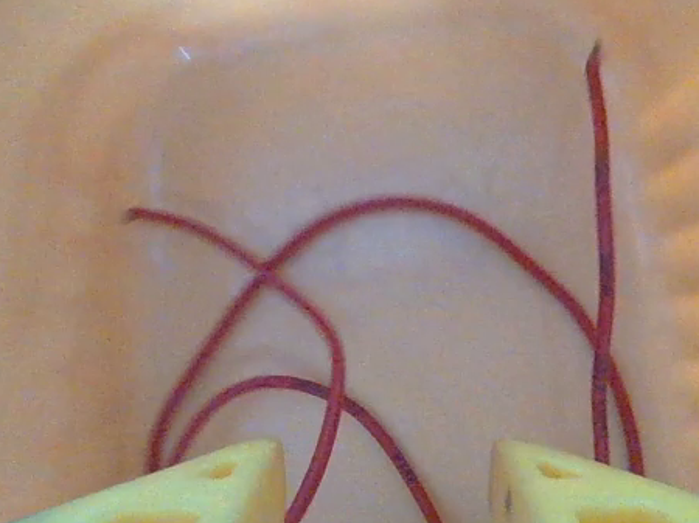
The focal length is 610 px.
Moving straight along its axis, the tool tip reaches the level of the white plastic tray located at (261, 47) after 10.8 centimetres.
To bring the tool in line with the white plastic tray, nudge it left.
